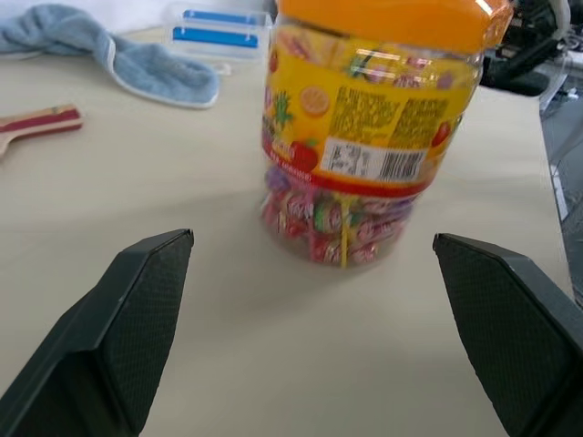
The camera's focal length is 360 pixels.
what is distance of the surface at (145, 331) to the camera
[cm] Tell me briefly. -> That's 6.9 centimetres.
Tell me how far into the scene the surface at (357, 218) sits, measured from the camera. [cm] Tell me briefly. -> The depth is 22.1 centimetres.
distance camera the surface at (80, 22)
[cm] Tell me briefly. -> The depth is 47.2 centimetres.
Seen from the camera, which is farther off, the surface at (448, 88) or the surface at (516, 416)? Tell me briefly. -> The surface at (448, 88) lies farther out.
distance camera the surface at (424, 60)
[cm] Tell me briefly. -> 16.4 centimetres, roughly.
